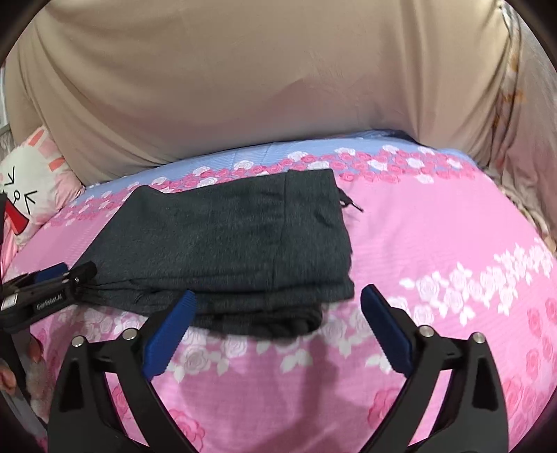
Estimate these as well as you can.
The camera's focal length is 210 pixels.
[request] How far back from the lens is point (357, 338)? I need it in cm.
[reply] 13.3 centimeters
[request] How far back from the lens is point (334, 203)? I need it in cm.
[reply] 18.5 centimeters
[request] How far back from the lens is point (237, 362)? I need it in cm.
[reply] 12.9 centimeters
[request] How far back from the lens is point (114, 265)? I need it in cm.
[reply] 16.3 centimeters
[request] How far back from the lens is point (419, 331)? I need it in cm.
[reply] 6.3 centimeters
